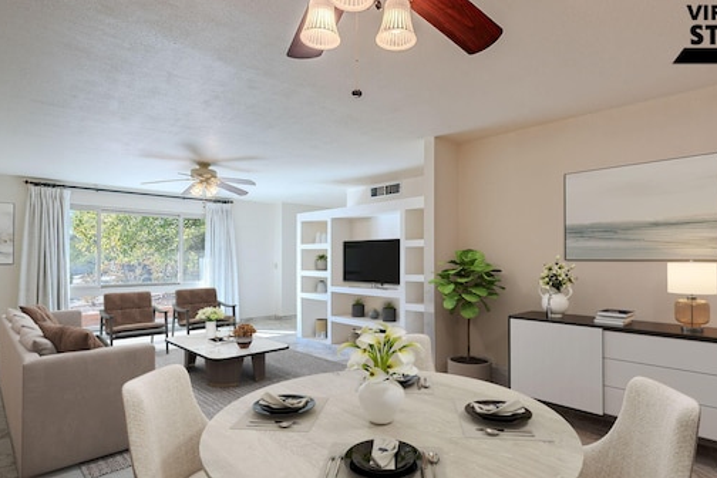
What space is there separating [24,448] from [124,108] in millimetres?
2461

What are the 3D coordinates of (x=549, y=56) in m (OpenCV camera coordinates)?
(1.14, -1.08, 2.48)

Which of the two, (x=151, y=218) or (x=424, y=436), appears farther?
(x=151, y=218)

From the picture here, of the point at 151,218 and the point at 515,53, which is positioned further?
the point at 151,218

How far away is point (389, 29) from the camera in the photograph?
139 centimetres

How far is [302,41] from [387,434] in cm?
144

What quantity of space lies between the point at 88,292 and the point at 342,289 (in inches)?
165

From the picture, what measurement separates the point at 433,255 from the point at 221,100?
7.71 ft

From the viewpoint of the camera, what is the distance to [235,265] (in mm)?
8066

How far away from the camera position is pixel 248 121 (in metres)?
3.70

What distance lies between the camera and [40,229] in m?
6.11

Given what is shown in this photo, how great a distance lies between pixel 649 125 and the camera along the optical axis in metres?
3.18

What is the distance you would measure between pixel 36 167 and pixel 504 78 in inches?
228

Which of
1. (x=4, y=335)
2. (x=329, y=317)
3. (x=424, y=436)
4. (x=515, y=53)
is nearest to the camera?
(x=424, y=436)

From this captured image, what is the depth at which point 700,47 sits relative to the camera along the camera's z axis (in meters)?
2.39

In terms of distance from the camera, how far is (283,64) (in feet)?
8.60

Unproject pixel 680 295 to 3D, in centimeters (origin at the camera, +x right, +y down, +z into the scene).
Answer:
(245, 43, 303)

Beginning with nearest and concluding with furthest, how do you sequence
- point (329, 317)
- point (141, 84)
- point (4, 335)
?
point (141, 84)
point (4, 335)
point (329, 317)

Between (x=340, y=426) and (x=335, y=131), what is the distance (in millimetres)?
3044

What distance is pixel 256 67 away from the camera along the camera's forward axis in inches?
105

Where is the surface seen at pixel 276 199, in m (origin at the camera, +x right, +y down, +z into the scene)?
(-1.67, -0.79, 8.58)

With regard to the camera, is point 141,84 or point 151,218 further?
point 151,218

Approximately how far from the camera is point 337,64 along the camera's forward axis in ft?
8.59
